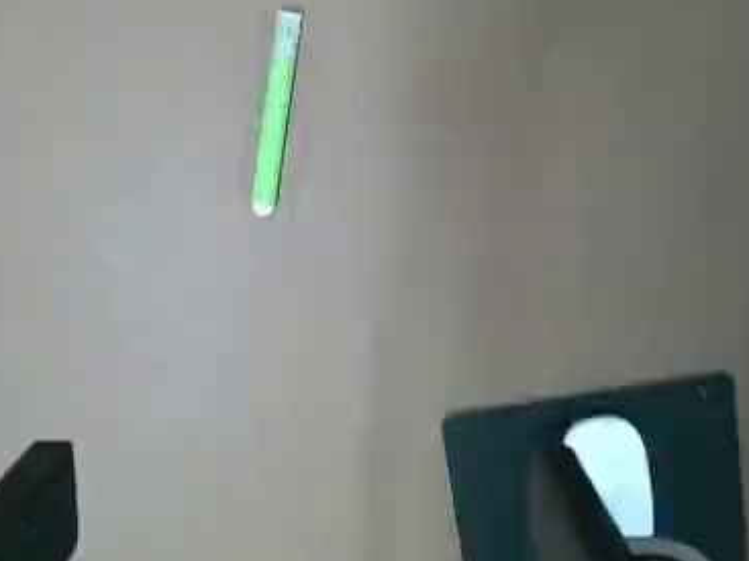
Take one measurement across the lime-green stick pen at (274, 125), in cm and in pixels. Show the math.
Real span ≈ 13.6 cm
Edge pixels: (261, 215), (291, 9)
Span in pixels = √((291 - 261)² + (215 - 9)²) = 208 px
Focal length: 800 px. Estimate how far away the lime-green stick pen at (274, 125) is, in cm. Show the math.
Distance = focal length · real span / span in pixels = 800 · 13.6 / 208 = 52.3 cm
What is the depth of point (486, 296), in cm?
54.5
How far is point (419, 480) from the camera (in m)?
0.572
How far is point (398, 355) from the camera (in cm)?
55.4
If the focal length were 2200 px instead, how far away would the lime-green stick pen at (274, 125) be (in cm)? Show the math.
Distance = focal length · real span / span in pixels = 2200 · 13.6 / 208 = 143.8 cm
